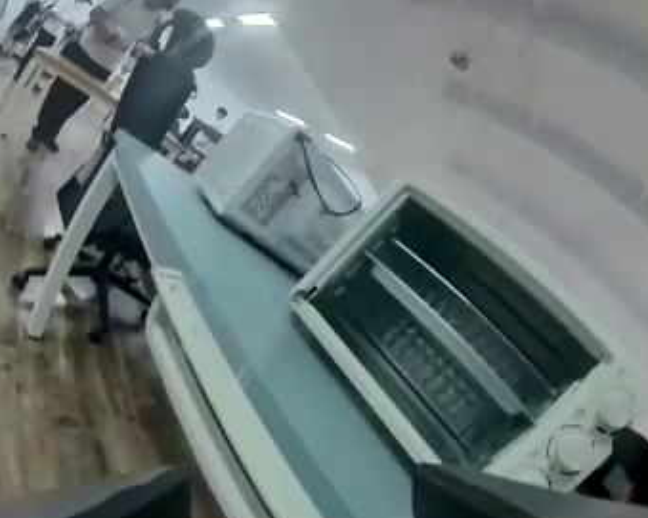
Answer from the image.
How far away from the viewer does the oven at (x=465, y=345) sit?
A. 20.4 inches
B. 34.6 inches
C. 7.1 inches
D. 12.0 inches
D

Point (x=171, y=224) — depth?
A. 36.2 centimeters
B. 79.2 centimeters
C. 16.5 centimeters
A

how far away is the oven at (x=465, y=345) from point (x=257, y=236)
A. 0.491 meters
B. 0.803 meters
A

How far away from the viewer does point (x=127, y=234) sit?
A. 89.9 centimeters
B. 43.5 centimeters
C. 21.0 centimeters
A

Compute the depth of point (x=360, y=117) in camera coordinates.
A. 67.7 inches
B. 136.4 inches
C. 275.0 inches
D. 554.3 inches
B

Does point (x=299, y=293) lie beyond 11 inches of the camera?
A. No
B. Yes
B

